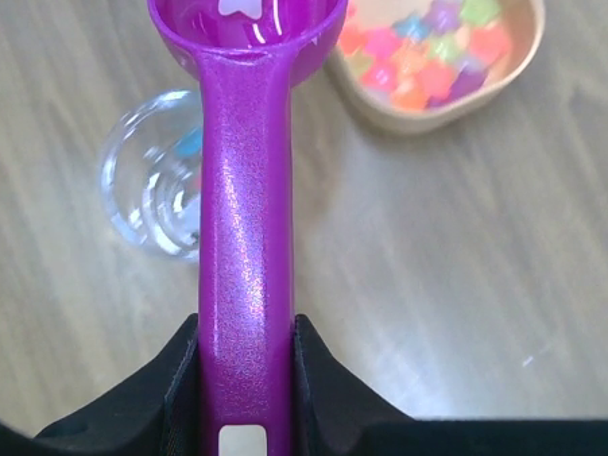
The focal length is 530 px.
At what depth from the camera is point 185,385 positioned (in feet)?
0.317

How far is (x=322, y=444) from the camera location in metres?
0.064

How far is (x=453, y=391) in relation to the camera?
0.969 feet

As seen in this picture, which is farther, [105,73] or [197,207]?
[105,73]

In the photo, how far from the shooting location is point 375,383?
297 mm

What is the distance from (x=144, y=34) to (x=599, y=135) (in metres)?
0.274

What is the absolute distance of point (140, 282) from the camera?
1.014ft

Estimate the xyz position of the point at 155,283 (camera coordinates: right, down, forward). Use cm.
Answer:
(-8.8, 3.3, 30.9)

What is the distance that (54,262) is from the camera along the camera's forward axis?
31.2 cm

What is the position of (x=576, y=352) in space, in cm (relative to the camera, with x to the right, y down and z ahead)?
(15.0, 6.9, 29.6)

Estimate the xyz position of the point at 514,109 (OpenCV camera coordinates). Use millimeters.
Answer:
(120, -67, 313)

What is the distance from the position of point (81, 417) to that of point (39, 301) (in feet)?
0.867

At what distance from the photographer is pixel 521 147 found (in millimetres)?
310

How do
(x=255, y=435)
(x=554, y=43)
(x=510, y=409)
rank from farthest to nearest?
1. (x=554, y=43)
2. (x=510, y=409)
3. (x=255, y=435)

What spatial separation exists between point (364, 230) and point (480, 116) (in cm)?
9.3

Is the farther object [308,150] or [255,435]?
[308,150]

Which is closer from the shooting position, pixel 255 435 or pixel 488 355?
pixel 255 435

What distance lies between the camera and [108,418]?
7.7 cm

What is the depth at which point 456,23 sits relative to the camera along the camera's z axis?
0.319 metres

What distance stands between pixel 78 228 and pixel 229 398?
0.238 m

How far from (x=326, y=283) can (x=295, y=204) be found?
0.050 metres

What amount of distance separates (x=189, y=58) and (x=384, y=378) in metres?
0.218

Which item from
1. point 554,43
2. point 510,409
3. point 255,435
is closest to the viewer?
point 255,435
